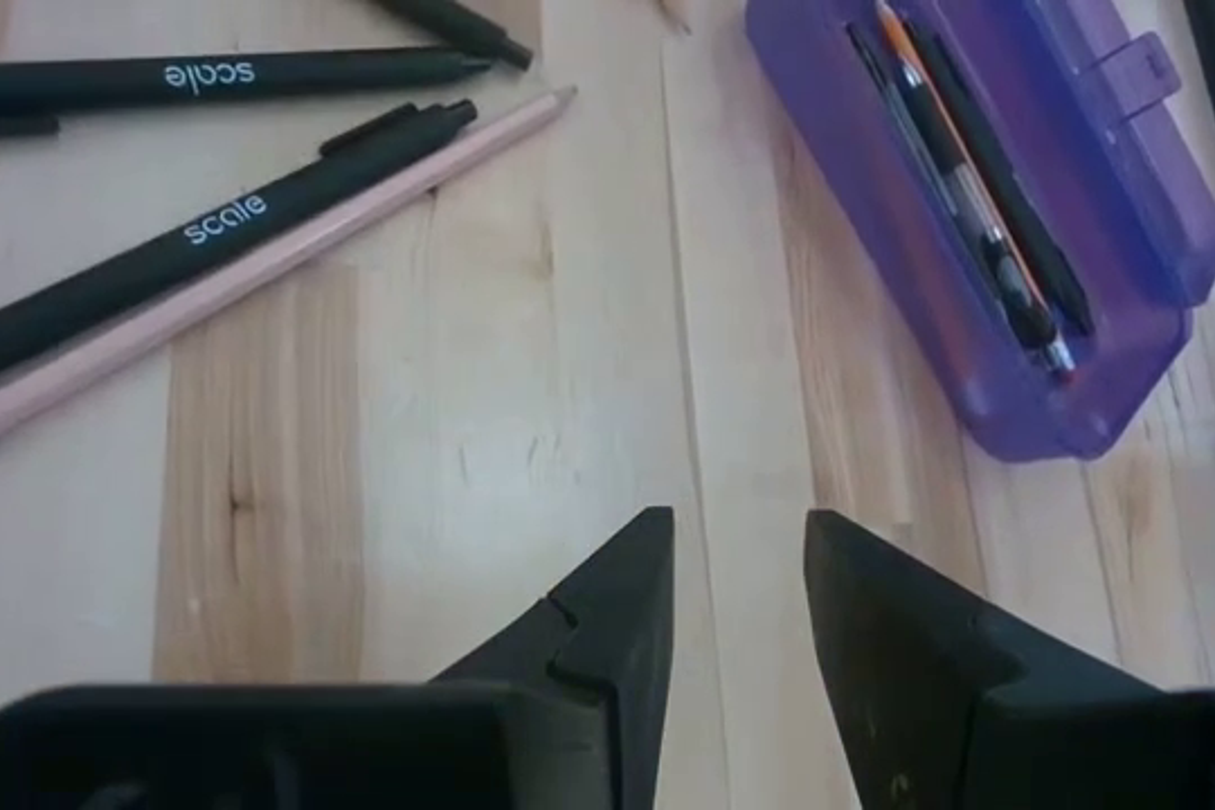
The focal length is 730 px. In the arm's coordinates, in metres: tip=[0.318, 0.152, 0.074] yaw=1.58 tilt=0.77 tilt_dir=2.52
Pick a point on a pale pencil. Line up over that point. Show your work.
Pale pencil: at (266, 248)
Spot straight below the gripper: (533, 556)
Offset right in the image ≈ -0.070 m
Offset up in the image ≈ 0.068 m
Image right, in the arm's axes = (cos(yaw), sin(yaw)) = (cos(1.58), sin(1.58)) = (-0.009, 1.000)
Image up, in the arm's axes = (-sin(yaw), cos(yaw)) = (-1.000, -0.009)
Move = offset right × image right + offset up × image up = -0.070 × (-0.009, 1.000) + 0.068 × (-1.000, -0.009) = (-0.067, -0.071) m
Goal = tip + move = (0.318, 0.152) + (-0.067, -0.071) = (0.251, 0.081) m
Distance to move = √((-0.067)² + (-0.071)²) = 0.098 m
Already lined up (within 0.02 m)? 0.098 ≥ 0.02, so no
